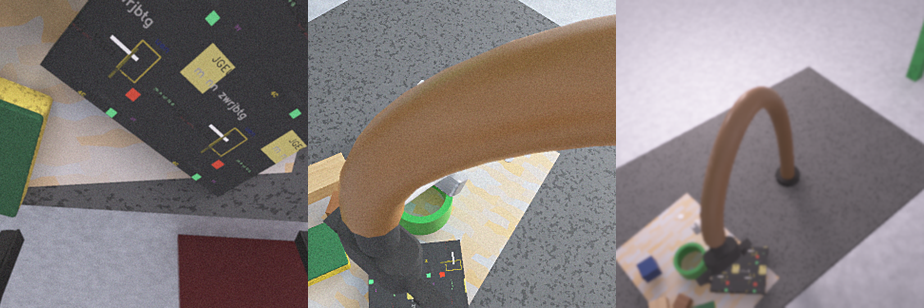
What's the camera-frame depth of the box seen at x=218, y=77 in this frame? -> approximately 0.174m
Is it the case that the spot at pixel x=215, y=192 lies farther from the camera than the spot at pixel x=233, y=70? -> yes
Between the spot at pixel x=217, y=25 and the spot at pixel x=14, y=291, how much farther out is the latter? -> approximately 2.353m
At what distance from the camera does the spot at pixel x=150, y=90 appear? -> approximately 0.181m
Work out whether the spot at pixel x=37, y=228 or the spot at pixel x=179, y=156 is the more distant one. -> the spot at pixel x=37, y=228
